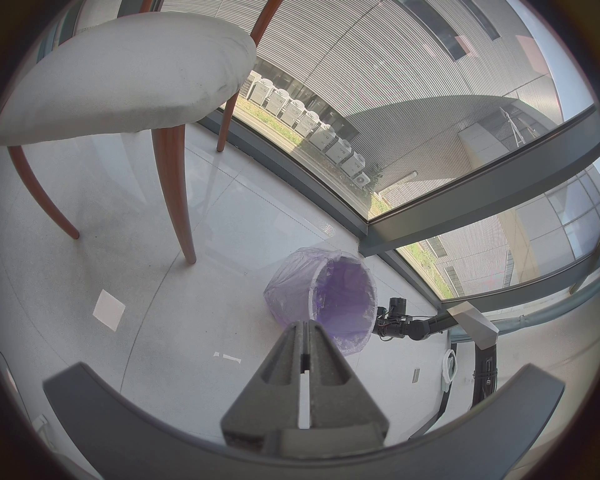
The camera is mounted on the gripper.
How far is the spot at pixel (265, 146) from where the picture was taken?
0.589 meters or so.
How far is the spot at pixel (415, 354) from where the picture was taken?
0.898 meters or so.
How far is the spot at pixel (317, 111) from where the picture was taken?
0.473 meters or so.
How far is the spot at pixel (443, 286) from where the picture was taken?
1.107 meters or so.
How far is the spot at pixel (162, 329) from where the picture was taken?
0.301 meters or so.
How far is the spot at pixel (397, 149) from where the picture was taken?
0.490 meters or so.
